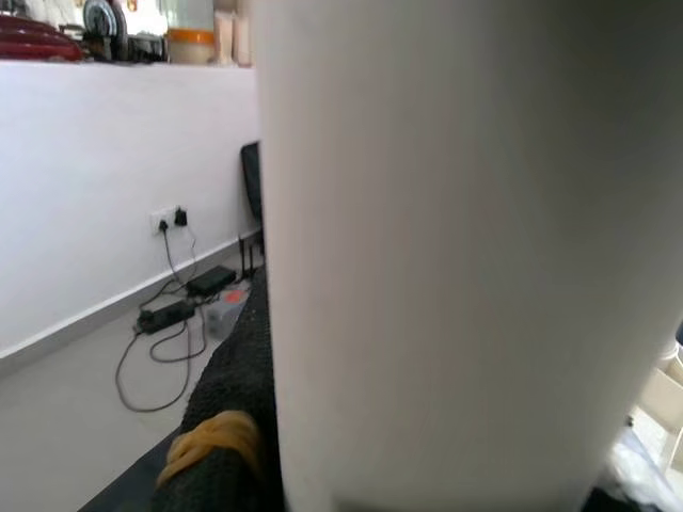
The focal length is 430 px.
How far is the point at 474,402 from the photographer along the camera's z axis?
0.225 feet

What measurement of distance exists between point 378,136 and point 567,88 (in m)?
0.025

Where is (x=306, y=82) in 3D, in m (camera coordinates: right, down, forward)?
(-0.005, -0.025, 0.063)

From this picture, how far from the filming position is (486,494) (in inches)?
2.99

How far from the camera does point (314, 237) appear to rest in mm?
68

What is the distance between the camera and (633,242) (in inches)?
2.42

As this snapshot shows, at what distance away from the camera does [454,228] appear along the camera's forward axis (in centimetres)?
6.2

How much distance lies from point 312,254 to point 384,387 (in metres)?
0.024

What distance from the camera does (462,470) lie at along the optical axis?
0.242ft

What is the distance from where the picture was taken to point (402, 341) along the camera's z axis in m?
0.069

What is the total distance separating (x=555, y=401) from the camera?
0.224 ft

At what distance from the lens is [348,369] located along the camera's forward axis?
0.069 metres

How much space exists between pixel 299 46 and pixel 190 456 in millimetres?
63

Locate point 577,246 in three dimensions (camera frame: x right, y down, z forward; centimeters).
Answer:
(3.4, -0.1, 6.2)

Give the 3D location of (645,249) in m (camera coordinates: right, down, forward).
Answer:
(0.043, 0.000, 0.062)

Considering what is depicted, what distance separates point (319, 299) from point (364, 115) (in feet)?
0.094

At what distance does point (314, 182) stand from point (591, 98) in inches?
1.54

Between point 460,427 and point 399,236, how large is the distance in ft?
0.108
